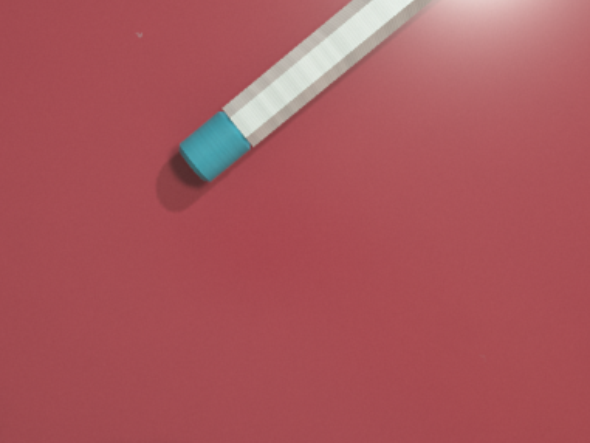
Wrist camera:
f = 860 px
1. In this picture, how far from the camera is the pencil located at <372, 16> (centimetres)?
The distance from the camera to the pencil located at <372, 16> is 18.3 centimetres.
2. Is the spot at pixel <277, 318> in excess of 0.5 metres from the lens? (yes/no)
no
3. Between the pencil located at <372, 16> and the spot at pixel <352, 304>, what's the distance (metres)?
As the crow flies, the pencil located at <372, 16> to the spot at pixel <352, 304> is 0.065 metres.
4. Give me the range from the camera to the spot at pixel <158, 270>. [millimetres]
The camera sees the spot at pixel <158, 270> at a depth of 197 millimetres.
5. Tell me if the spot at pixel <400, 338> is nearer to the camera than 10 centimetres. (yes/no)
no
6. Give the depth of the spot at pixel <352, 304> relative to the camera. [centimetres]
The range from the camera to the spot at pixel <352, 304> is 20.1 centimetres.
